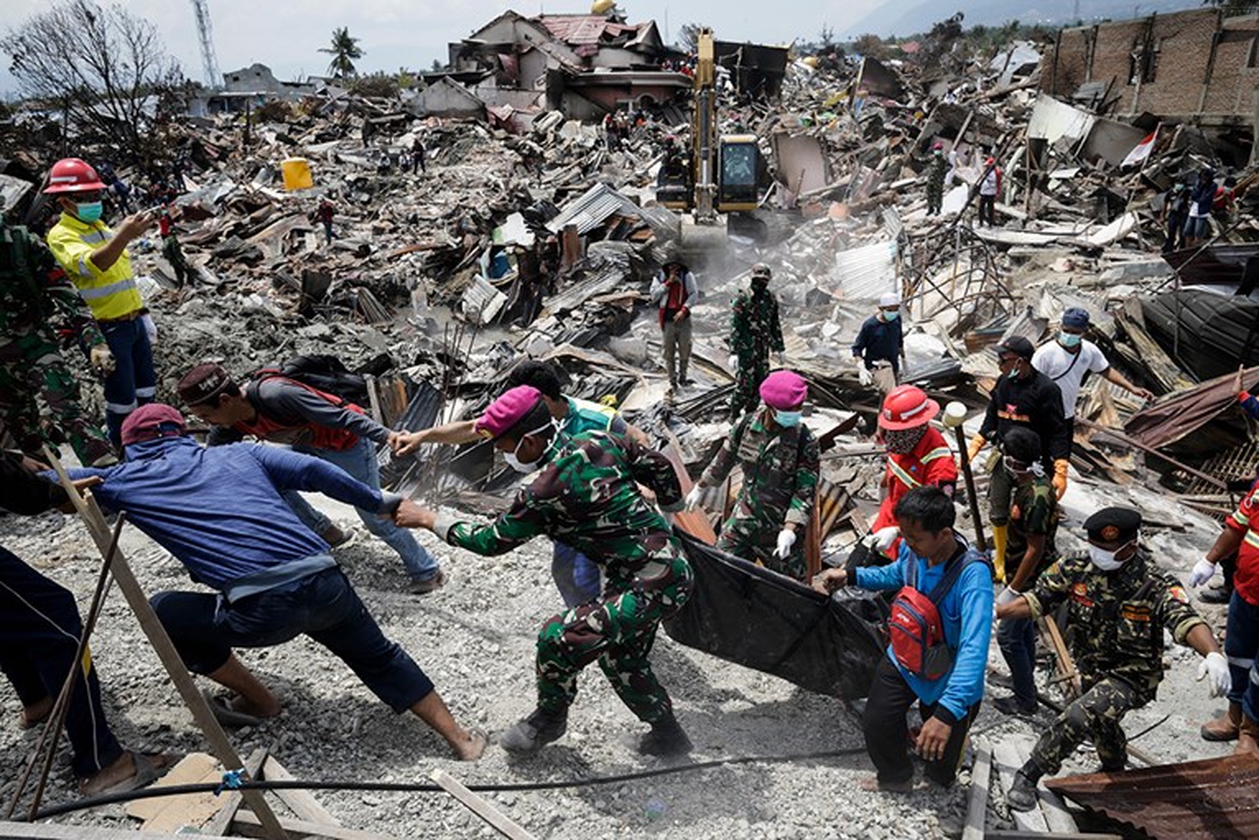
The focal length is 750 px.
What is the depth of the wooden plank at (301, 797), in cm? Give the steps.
Endpoints: (268, 757), (335, 826)
Physical size ≈ 34.3 cm
Size in pixels = √((335 − 268)² + (826 − 757)²) = 96 px
Distance = focal length × physical size ÷ size in pixels = 750 × 34.3 ÷ 96 = 268.0 cm
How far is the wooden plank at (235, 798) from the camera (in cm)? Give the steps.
Endpoints: (265, 748), (217, 834)
Physical size ≈ 34.2 cm
Size in pixels = √((265 − 217)² + (834 − 748)²) = 98 px
Distance = focal length × physical size ÷ size in pixels = 750 × 34.2 ÷ 98 = 261.7 cm
